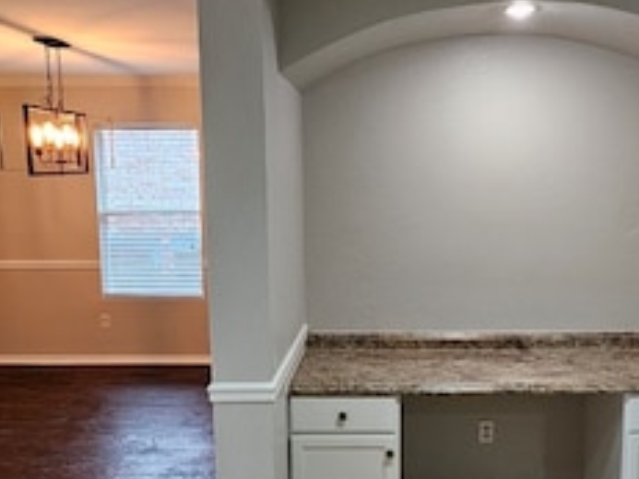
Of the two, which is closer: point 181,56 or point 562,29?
point 562,29

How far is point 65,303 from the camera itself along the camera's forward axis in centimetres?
676

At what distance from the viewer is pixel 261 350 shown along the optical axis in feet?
8.80

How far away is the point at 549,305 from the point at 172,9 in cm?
231

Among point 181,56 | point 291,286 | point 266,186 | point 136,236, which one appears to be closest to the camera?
point 266,186

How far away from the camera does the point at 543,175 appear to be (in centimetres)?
359

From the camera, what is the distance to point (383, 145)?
3.61 m

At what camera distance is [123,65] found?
19.0 feet

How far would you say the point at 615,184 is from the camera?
11.7 ft

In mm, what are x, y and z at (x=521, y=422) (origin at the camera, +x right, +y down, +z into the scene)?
(1011, 913, 3697)

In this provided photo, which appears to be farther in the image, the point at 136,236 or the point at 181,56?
the point at 136,236

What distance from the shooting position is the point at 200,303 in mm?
6623

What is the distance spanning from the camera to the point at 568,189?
3.59m

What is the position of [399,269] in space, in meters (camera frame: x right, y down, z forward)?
(0.40, 0.15, 3.69)

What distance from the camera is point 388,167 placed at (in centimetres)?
362

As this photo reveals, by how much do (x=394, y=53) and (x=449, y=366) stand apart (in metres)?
1.45

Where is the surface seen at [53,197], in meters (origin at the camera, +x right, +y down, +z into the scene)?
(-2.21, -0.33, 6.68)

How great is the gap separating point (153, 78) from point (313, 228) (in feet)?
11.0

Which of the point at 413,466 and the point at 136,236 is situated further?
the point at 136,236

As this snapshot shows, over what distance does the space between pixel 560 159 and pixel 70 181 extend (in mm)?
4441

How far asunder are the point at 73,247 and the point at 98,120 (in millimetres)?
1093

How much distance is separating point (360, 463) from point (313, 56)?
1.63 metres

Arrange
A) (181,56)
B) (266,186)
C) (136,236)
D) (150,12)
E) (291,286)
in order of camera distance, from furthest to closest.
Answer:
(136,236), (181,56), (150,12), (291,286), (266,186)
